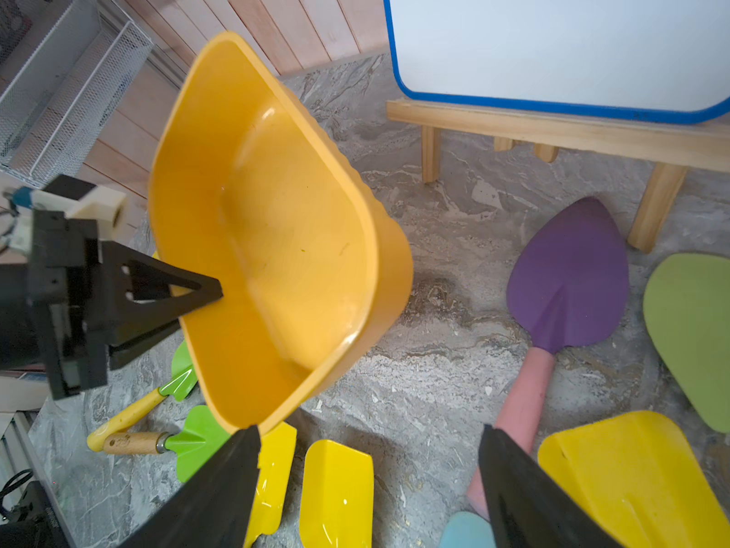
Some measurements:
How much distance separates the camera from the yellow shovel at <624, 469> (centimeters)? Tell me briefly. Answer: I'd estimate 17.2 centimeters.
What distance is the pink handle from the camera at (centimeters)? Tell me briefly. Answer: It's 19.8 centimeters away.
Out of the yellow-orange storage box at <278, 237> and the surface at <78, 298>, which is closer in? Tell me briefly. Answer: The surface at <78, 298> is nearer the lens.
